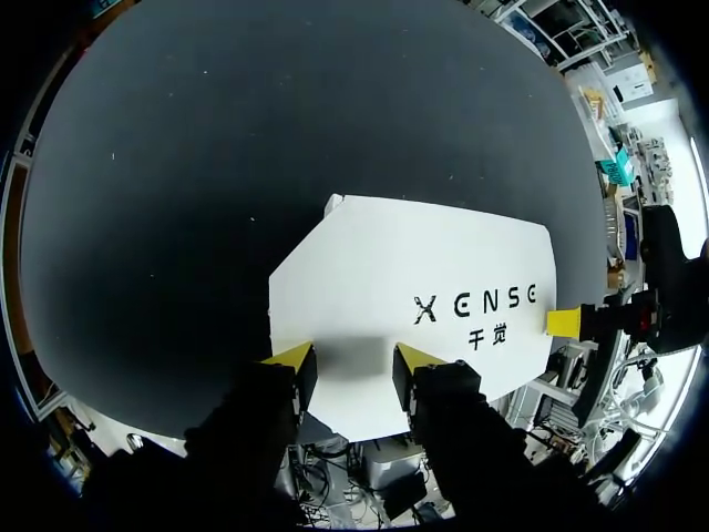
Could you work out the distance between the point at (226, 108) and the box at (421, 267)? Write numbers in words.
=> Seven inches
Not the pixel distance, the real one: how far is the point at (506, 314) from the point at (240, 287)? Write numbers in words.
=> Eight inches
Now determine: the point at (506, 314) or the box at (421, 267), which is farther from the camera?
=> The point at (506, 314)
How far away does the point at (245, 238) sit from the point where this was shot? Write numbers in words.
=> Five inches
